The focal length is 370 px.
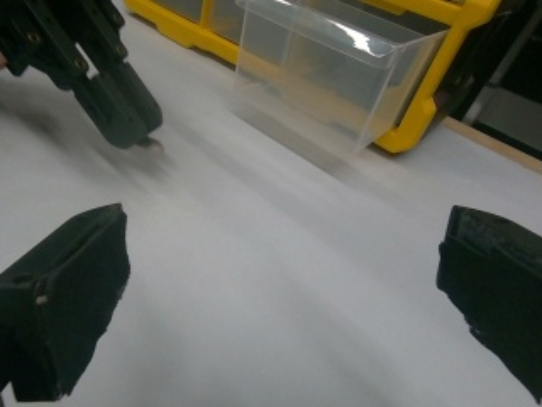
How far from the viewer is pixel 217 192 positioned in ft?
0.772

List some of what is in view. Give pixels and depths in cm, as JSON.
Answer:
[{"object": "drawer", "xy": [331, 72], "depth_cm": 24.0}, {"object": "yellow organizer", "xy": [429, 58], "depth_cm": 26.7}]

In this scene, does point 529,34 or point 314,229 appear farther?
point 529,34

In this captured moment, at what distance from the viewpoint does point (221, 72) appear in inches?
15.07

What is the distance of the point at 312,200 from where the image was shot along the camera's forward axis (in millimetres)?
254

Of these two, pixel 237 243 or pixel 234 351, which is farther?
pixel 237 243

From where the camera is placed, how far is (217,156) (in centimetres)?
26.6

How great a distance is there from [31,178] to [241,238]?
5.00 inches

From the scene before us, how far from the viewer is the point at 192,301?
0.563ft

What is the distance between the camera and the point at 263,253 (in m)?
0.206

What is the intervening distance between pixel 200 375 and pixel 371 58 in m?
0.187

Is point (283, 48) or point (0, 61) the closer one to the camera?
point (0, 61)

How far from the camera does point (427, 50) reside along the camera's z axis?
0.253 meters

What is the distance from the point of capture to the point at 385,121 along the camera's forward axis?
274 mm

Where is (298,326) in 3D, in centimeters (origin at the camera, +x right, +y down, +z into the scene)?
(1.3, 5.9, 17.7)

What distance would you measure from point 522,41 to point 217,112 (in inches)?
58.46

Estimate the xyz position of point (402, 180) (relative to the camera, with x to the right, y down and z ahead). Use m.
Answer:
(0.105, -0.018, 0.305)

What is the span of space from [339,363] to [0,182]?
0.203 m
